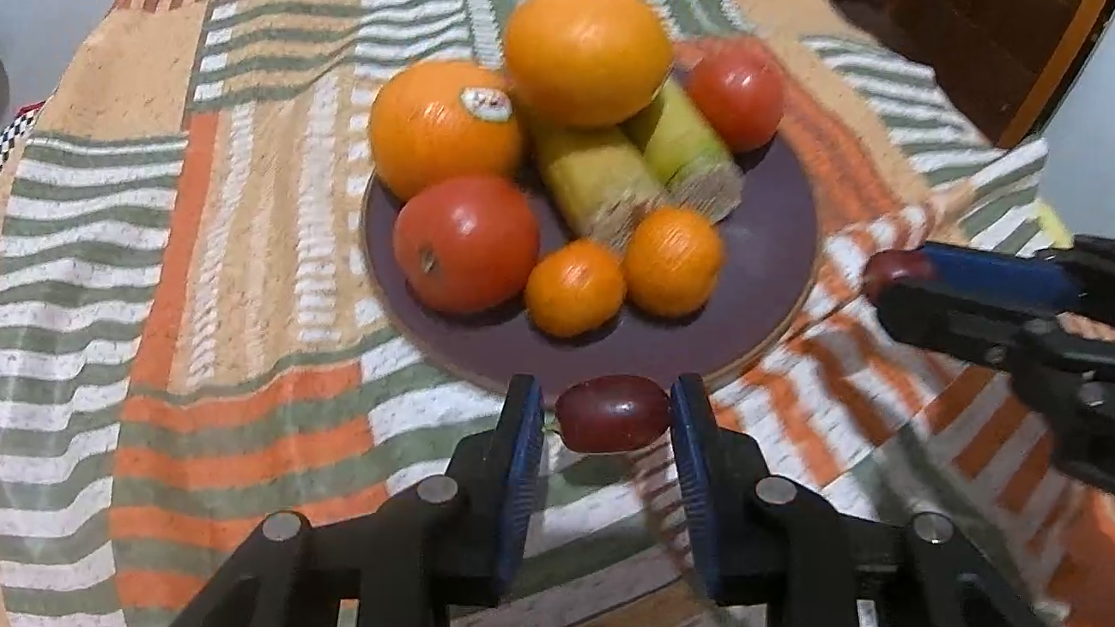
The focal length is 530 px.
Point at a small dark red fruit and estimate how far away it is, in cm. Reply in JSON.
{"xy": [613, 412], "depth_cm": 11.5}
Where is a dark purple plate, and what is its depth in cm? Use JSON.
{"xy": [771, 252], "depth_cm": 20.7}
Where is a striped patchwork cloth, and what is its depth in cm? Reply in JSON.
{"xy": [178, 304], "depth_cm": 18.1}
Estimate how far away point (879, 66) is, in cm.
33.9
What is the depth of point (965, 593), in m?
0.05
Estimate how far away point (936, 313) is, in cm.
11.9
